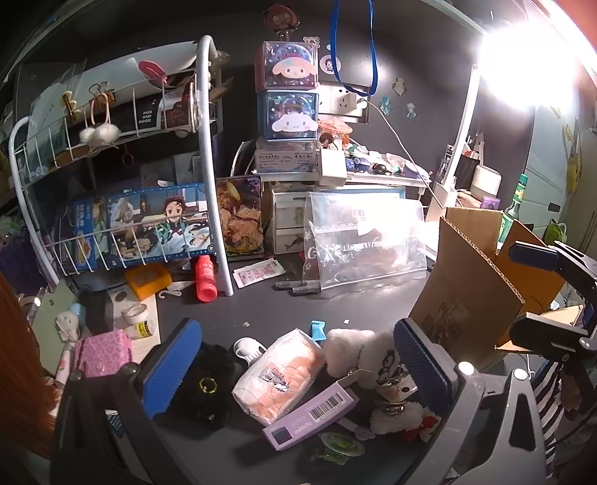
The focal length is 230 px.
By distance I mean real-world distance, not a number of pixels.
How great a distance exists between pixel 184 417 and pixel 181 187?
0.310 metres

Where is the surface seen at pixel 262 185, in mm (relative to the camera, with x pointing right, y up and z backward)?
(-59, 112, -368)

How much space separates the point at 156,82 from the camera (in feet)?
0.534

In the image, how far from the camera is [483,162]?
49.5cm

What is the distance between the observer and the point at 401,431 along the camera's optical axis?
6.89 inches

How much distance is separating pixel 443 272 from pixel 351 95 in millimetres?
447

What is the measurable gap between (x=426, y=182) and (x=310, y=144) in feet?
0.770

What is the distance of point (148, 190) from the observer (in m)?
0.279

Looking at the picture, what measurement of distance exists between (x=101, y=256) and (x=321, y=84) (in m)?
0.551

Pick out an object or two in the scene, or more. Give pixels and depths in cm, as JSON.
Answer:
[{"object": "white plush keychain", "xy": [357, 350], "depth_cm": 22.5}, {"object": "tabletop", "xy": [262, 302], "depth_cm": 33.8}, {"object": "lilac barcoded box", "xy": [312, 412], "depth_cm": 16.9}, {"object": "small green jelly cup", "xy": [339, 446], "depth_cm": 15.2}]

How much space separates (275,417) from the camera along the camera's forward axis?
0.187 meters

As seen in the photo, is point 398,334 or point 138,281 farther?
point 138,281

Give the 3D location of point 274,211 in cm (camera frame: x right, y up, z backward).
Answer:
(-3.8, 6.8, -37.9)

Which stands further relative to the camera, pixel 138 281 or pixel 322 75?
pixel 322 75

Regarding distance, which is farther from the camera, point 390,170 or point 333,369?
point 390,170

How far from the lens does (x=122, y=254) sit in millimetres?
269

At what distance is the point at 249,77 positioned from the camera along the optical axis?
362 millimetres

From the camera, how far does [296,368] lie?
23.2 centimetres
